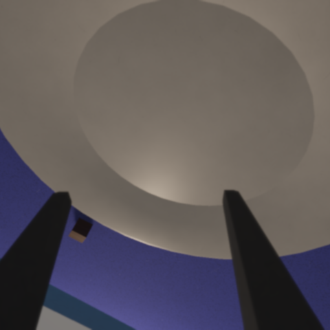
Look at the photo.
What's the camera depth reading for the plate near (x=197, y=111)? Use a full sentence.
The depth at the plate near (x=197, y=111) is 6.8 in.
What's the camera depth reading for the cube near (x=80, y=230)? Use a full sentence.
The depth at the cube near (x=80, y=230) is 12.2 in.
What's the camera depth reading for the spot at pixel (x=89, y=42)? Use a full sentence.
The depth at the spot at pixel (x=89, y=42) is 6.3 in.
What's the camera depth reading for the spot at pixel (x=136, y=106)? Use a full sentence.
The depth at the spot at pixel (x=136, y=106) is 7.2 in.
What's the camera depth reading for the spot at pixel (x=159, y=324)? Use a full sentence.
The depth at the spot at pixel (x=159, y=324) is 20.4 in.
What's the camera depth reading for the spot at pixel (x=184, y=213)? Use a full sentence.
The depth at the spot at pixel (x=184, y=213) is 9.6 in.
